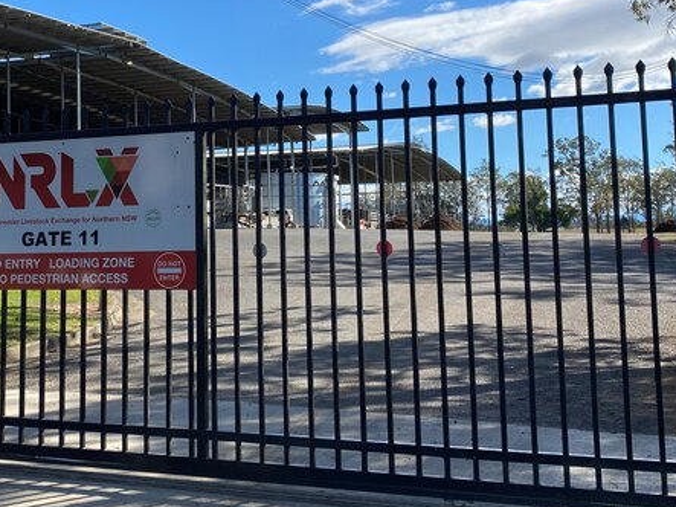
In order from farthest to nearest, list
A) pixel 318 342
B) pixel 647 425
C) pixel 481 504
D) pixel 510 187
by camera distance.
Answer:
1. pixel 510 187
2. pixel 318 342
3. pixel 647 425
4. pixel 481 504

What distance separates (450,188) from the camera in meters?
75.9

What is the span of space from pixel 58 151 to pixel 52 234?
531mm

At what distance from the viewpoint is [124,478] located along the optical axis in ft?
16.4

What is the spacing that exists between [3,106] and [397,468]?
47.0 metres

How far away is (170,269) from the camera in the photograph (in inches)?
194

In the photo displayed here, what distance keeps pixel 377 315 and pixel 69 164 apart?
7.64 m

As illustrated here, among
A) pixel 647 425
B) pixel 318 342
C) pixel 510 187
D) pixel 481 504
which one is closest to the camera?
pixel 481 504

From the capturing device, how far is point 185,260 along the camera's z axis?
16.0ft

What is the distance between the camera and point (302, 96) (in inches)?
180

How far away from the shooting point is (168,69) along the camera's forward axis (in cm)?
3855

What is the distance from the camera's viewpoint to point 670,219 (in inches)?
2243

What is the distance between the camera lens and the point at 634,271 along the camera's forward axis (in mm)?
19408

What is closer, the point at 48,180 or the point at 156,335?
the point at 48,180

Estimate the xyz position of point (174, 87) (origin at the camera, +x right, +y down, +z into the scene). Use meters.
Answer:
(-8.38, -8.53, 41.77)

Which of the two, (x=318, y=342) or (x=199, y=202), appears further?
(x=318, y=342)

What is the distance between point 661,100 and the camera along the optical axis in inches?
174

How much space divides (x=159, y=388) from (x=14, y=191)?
2820 millimetres

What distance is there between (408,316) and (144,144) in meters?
7.63

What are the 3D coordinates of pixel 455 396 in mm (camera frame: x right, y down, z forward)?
(955, 1183, 7266)

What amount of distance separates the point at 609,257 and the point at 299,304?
12699 mm

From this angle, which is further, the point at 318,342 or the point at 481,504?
the point at 318,342

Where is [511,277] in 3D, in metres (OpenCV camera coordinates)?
(3.58, 0.47, 18.28)
